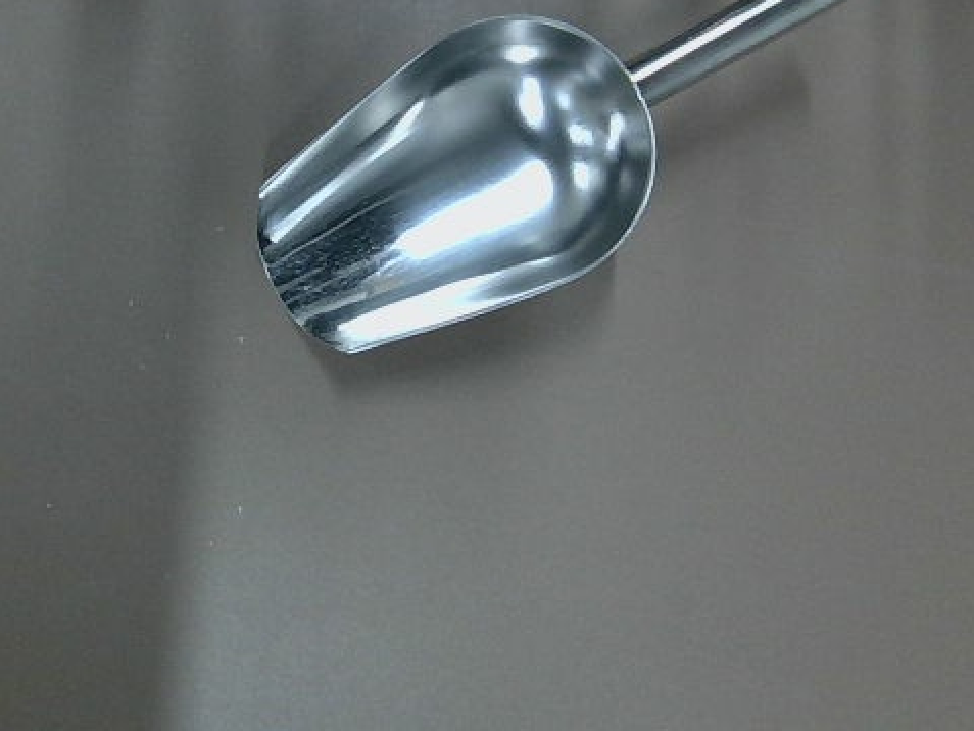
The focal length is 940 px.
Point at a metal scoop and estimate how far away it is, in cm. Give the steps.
Position in the image: (460, 190)
Endpoints: (535, 17), (617, 248)
Span in the image = √((617 - 535)² + (248 - 17)²) = 245 px
Real span ≈ 8.6 cm
Depth = focal length · real span / span in the image = 940 · 8.6 / 245 = 33.0 cm
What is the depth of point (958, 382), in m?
0.368
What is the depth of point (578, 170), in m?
0.340
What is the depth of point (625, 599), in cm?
35.4
